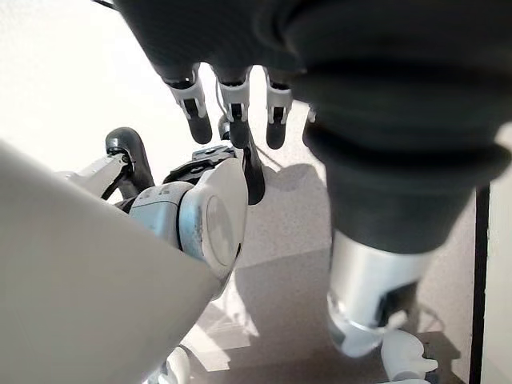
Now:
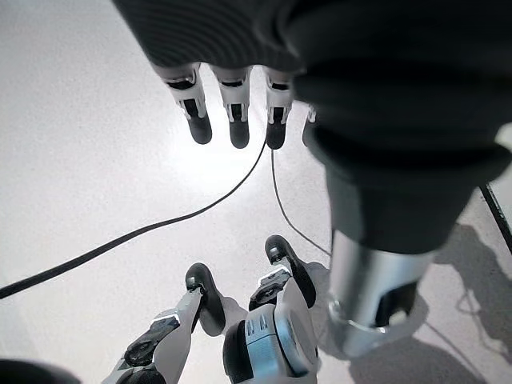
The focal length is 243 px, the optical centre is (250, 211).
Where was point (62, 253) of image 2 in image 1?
out of view
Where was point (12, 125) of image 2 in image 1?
out of view
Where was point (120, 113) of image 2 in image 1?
out of view
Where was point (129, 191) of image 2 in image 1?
out of view
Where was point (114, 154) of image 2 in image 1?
out of view
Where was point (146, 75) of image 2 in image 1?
out of view
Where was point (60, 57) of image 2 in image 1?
out of view
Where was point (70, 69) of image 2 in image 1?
out of view
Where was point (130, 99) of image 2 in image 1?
out of view
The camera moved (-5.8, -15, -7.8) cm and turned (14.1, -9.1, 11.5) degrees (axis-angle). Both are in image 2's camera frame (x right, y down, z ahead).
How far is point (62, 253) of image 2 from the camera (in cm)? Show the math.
Match in image 1: out of view, so can't triangulate
Depth by eye ≈ 73.9 cm
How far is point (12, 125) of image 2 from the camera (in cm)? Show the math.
Match in image 1: out of view, so can't triangulate
Depth by eye ≈ 78.5 cm
